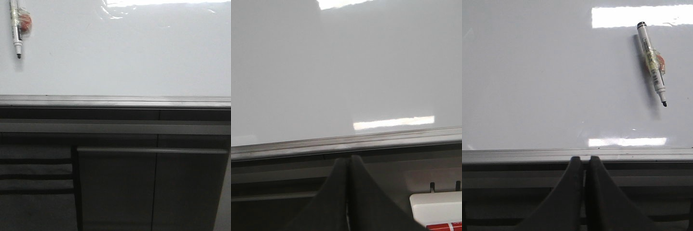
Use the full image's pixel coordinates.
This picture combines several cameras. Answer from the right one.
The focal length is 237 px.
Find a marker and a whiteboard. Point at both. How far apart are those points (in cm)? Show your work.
Marker: at (652, 65), depth ≈ 35.0 cm
Whiteboard: at (536, 82), depth ≈ 36.2 cm
Difference in the image plane ≈ 17.5 cm
Depth difference = 36.2 - 35.0 = 1.2 cm
Distance = sqrt(difference in the image plane^2 + depth difference^2) = sqrt(17.5^2 + 1.2^2) = 17.5 cm
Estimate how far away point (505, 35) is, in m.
0.38
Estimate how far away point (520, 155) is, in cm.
33.2
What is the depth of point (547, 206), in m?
0.07
